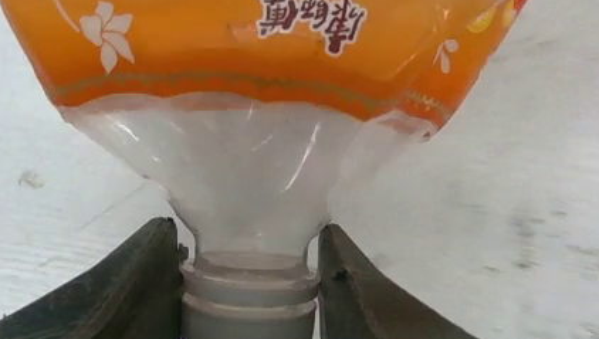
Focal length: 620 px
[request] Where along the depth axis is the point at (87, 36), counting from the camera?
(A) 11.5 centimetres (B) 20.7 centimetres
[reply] (A) 11.5 centimetres
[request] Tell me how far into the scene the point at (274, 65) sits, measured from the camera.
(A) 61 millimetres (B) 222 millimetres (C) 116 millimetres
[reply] (C) 116 millimetres
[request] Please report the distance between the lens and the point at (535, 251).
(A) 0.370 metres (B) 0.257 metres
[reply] (B) 0.257 metres
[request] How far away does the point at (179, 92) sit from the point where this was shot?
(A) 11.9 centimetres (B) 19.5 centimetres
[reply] (A) 11.9 centimetres
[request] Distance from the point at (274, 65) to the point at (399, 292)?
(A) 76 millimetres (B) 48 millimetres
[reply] (B) 48 millimetres
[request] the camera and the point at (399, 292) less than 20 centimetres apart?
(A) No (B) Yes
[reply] (B) Yes
